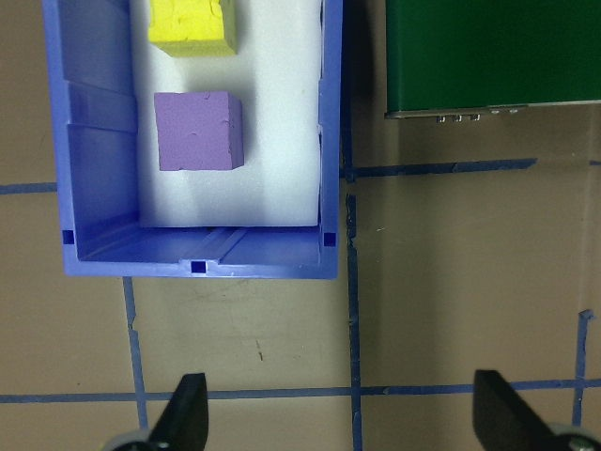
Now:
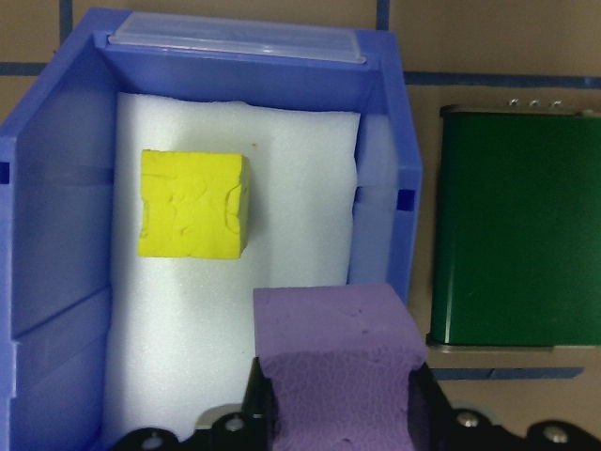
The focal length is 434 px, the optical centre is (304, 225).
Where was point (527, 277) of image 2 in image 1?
[461, 48]
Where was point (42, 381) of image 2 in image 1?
[88, 132]
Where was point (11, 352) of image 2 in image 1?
[64, 88]
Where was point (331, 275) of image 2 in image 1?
[307, 76]
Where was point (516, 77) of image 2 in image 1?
out of view
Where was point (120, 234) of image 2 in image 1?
[140, 54]
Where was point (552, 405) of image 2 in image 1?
[510, 193]
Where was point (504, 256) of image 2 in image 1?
[440, 31]
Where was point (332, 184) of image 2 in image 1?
out of view
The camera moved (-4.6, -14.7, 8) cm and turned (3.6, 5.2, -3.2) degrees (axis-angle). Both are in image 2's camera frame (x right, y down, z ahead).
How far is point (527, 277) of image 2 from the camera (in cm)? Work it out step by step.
In image 1: (461, 48)
Lens distortion: small
Corrected for the turn = (461, 48) rotated by (-3.6, -5.2, 3.2) degrees = (423, 91)
Shift in y = 91 - 277 = -186 px
Pixels from centre = 91 - 225 = -134 px
Depth = (focal length · move down - pixels from centre · move ahead) / shift = (434 · (-14.7) - (-134) · 8) / (-186) = (-6379.8 - (-1072)) / (-186) = -5307.8 / (-186) = 28.5 cm
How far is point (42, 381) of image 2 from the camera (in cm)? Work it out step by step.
In image 1: (88, 132)
Lens distortion: small
Corrected for the turn = (88, 132) rotated by (-3.6, -5.2, 3.2) degrees = (45, 143)
Shift in y = 143 - 381 = -238 px
Pixels from centre = 143 - 225 = -82 px
Depth = (focal length · move down - pixels from centre · move ahead) / shift = (434 · (-14.7) - (-82) · 8) / (-238) = (-6379.8 - (-656)) / (-238) = -5723.8 / (-238) = 24.0 cm
